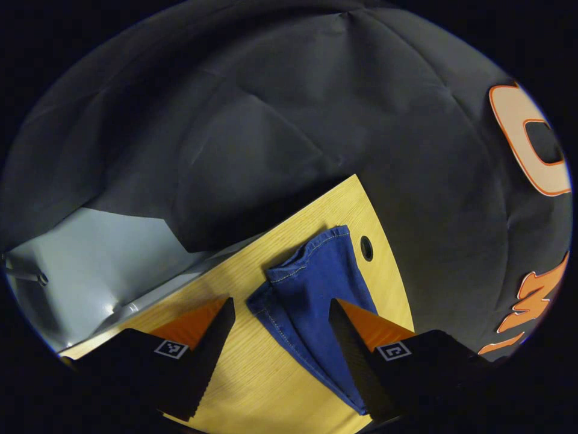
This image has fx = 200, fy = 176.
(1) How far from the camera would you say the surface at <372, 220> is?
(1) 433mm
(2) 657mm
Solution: (1)
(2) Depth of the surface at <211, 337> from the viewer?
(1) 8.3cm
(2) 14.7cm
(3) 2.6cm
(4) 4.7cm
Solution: (1)
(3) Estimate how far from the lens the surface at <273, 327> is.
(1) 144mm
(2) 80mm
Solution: (1)
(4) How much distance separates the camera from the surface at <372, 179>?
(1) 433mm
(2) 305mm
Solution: (1)
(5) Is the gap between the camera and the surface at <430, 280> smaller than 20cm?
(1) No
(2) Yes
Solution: (1)
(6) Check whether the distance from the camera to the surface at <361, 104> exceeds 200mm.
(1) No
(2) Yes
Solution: (2)
